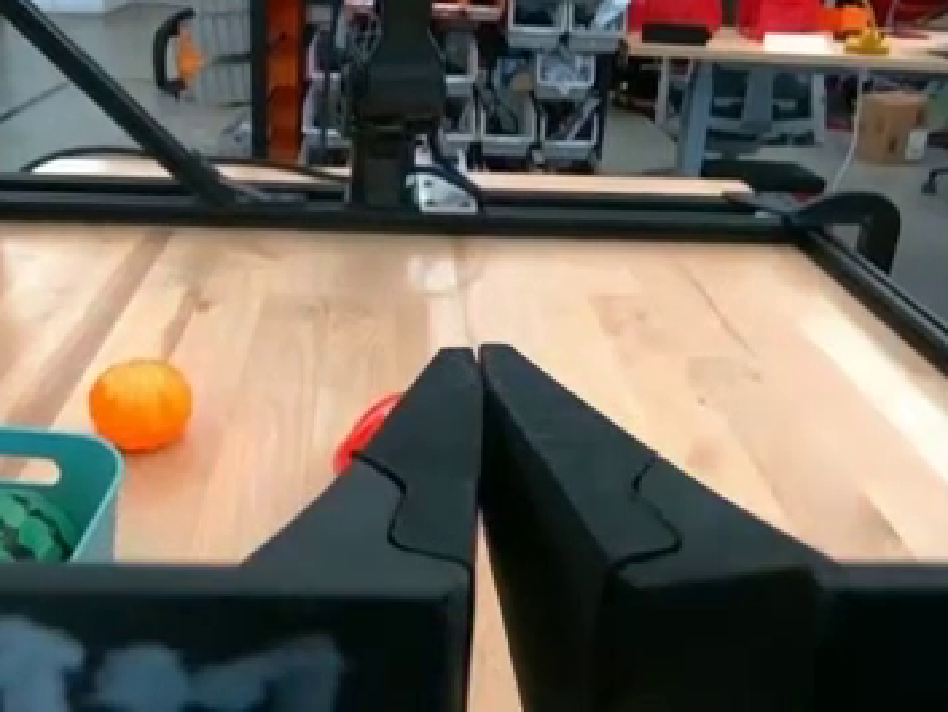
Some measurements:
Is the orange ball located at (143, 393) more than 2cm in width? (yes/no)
Yes
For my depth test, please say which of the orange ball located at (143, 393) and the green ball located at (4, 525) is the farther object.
The orange ball
